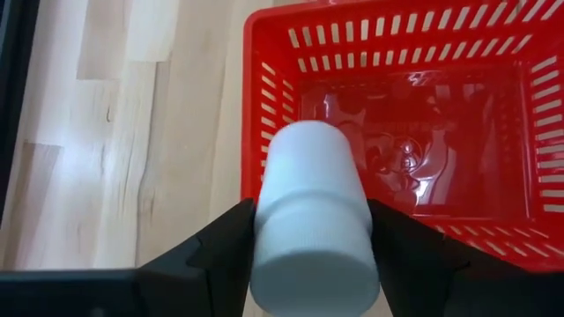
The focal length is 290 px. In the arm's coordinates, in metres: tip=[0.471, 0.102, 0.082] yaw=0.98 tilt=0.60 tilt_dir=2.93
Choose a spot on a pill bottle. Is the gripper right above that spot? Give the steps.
Pill bottle: pixel (310, 221)
Going straight down, the gripper lands at: (311, 210)
Offset right in the picture ≈ 0.005 m
Offset up in the picture ≈ -0.004 m
Picture right, in the arm's axes = (cos(yaw), sin(yaw)) = (cos(0.98), sin(0.98)) = (0.557, 0.830)
Picture up, in the arm's axes = (-sin(yaw), cos(yaw)) = (-0.830, 0.557)
Move = offset right × picture right + offset up × picture up = 0.005 × (0.557, 0.830) + (-0.004) × (-0.830, 0.557) = (0.006, 0.002) m
Goal = tip + move = (0.471, 0.102) + (0.006, 0.002) = (0.477, 0.104) m
Distance to move = √(0.006² + 0.002²) = 0.006 m
Lined up (within 0.02 m)? 0.006 < 0.02, so yes
